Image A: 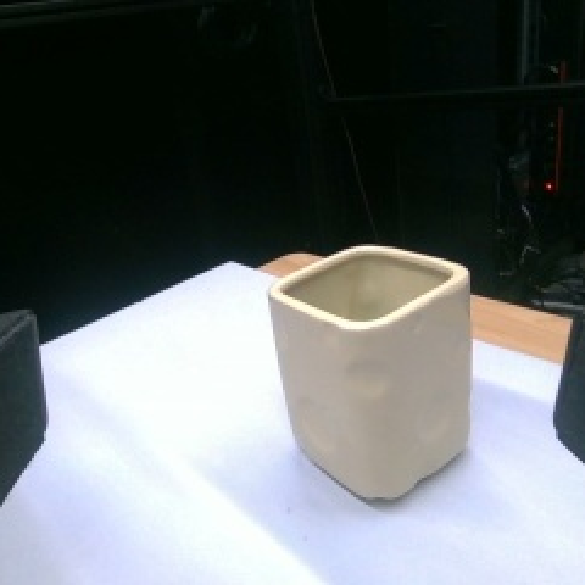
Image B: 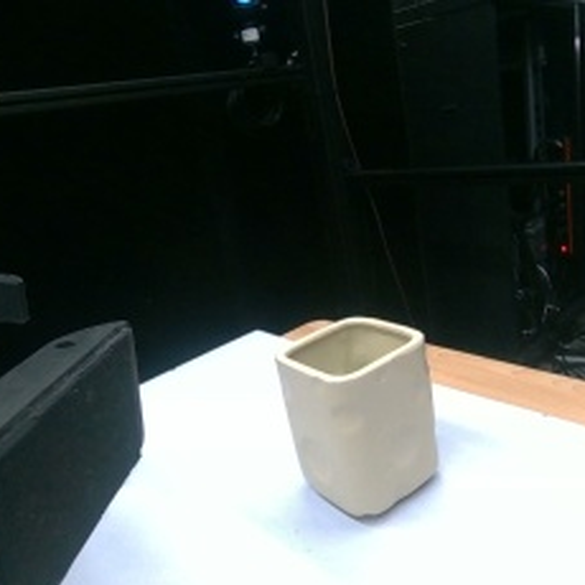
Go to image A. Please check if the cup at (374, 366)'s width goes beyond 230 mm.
Nope
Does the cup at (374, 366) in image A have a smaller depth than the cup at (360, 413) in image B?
Yep
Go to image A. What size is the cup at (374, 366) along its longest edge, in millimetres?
About 136 mm
